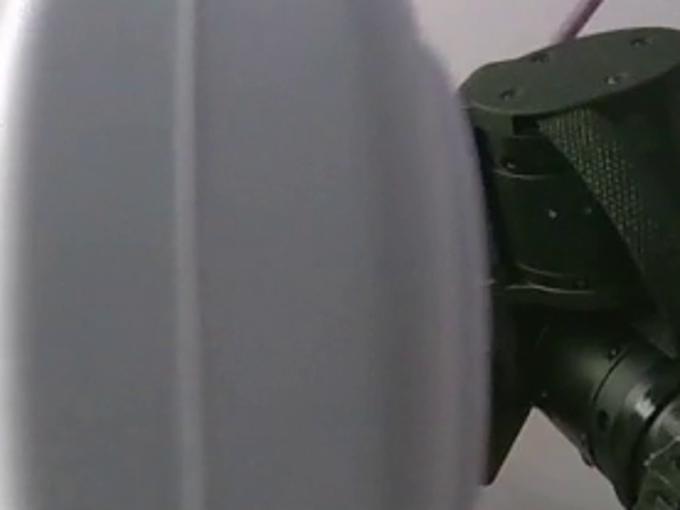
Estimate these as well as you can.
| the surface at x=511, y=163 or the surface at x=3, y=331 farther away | the surface at x=511, y=163 |
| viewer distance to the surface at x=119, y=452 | 5.9 centimeters |
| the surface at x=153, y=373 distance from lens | 6.0 centimeters |
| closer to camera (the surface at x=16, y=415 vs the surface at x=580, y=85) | the surface at x=16, y=415 |
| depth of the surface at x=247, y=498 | 6.0 centimeters |
